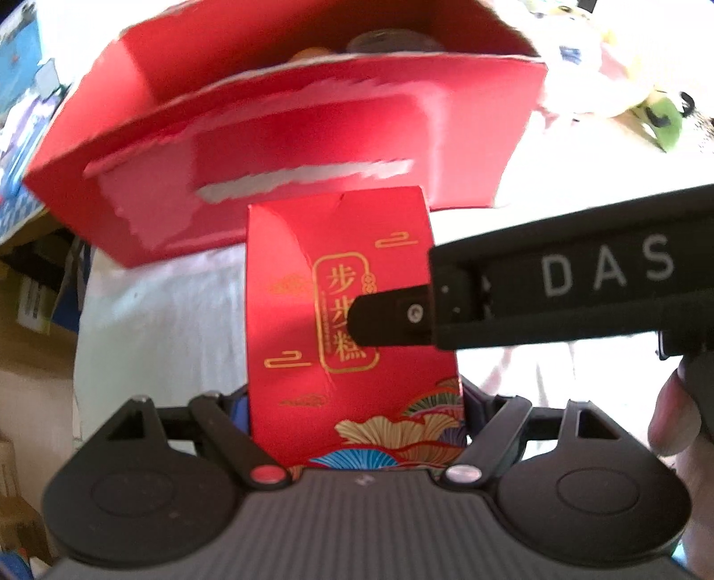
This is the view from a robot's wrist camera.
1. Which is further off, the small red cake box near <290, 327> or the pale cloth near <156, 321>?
The pale cloth
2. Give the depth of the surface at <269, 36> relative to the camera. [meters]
0.231 m
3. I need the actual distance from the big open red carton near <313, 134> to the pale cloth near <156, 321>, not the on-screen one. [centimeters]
19.3 cm
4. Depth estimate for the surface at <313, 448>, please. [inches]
4.1 in
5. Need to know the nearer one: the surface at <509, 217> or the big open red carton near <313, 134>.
The big open red carton near <313, 134>
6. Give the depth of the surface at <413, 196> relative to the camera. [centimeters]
12.9 cm
